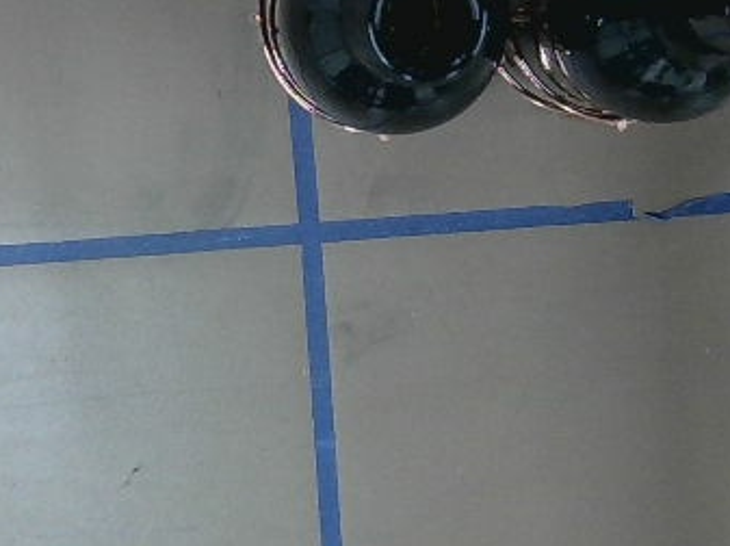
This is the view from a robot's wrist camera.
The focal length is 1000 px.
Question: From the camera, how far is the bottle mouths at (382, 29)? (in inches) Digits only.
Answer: 8.3

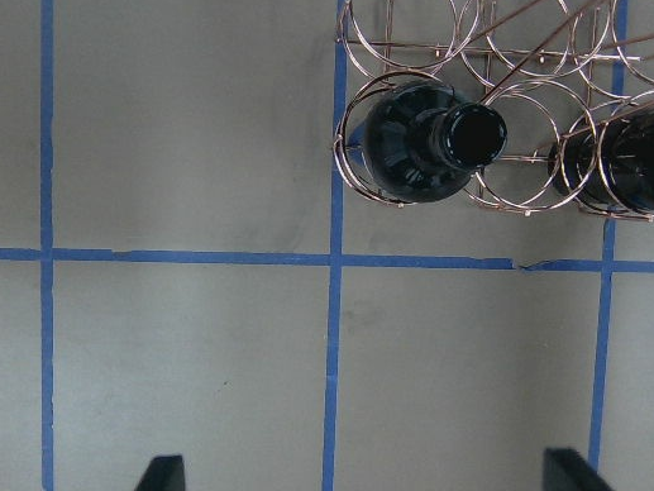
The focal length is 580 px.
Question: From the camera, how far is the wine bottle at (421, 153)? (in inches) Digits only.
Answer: 11.4

